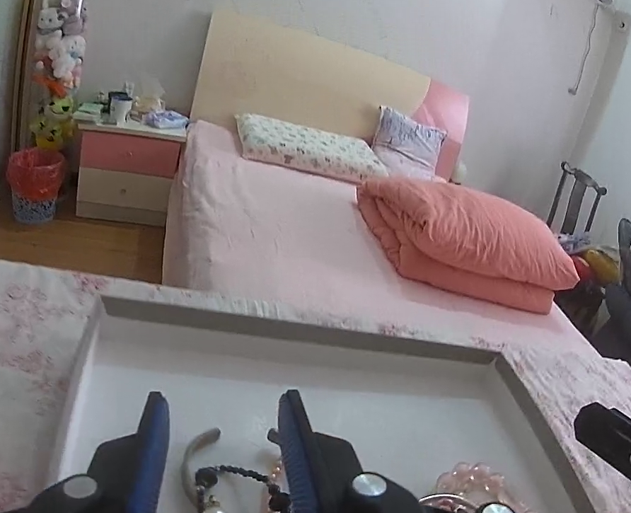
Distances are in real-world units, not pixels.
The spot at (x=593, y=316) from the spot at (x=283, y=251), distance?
Best guess: 2.03 metres.
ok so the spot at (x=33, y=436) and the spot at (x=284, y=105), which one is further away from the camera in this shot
That would be the spot at (x=284, y=105).
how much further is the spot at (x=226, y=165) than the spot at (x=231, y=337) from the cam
It's 1.28 metres deeper.
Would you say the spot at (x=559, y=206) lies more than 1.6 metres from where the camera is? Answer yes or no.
Yes
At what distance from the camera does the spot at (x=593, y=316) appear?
It's about 2.14 metres away.
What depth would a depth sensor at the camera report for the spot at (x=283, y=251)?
About 1.12 metres.
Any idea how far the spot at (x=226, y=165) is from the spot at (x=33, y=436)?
They're about 1.45 metres apart.
